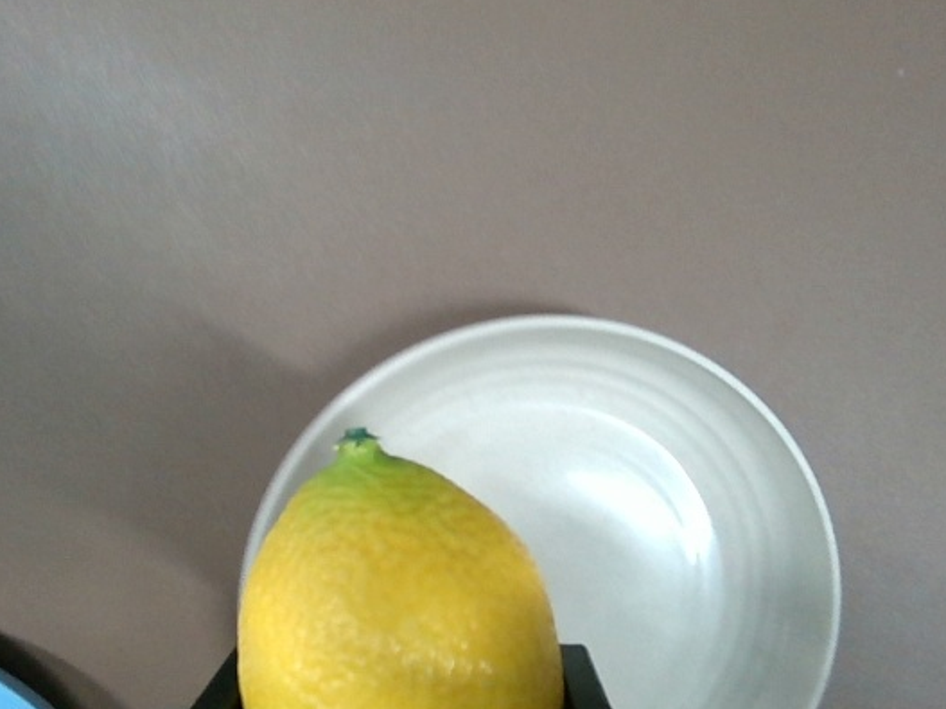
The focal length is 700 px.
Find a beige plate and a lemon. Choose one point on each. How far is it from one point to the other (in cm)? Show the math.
Beige plate: pixel (668, 512), depth ≈ 24.3 cm
Lemon: pixel (401, 657), depth ≈ 11.4 cm
Gap across the image ≈ 8.3 cm
Depth gap = 24.3 − 11.4 = 12.9 cm
Straight-line distance = √(gap across the image² + depth gap²) = √(8.3² + 12.9²) = 15.3 cm
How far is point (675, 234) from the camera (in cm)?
23.6
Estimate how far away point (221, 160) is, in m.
0.224
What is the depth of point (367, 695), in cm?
11.3
